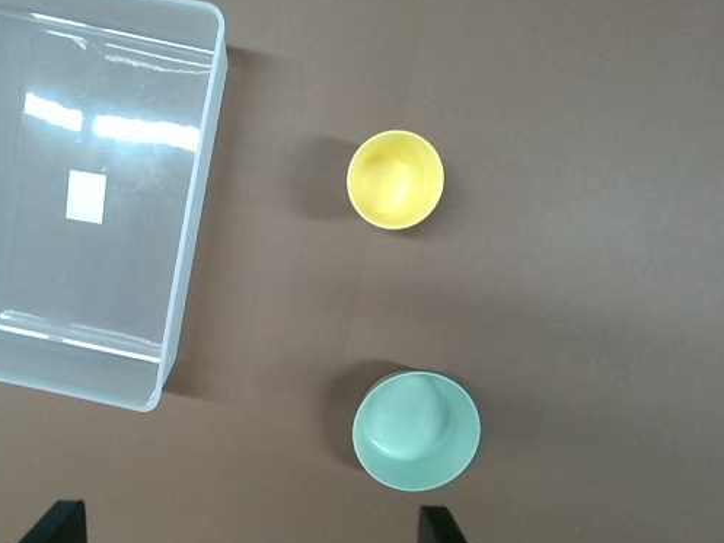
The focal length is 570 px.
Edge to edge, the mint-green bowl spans 123 mm.
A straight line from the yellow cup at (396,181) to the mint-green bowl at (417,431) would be 250 mm long.
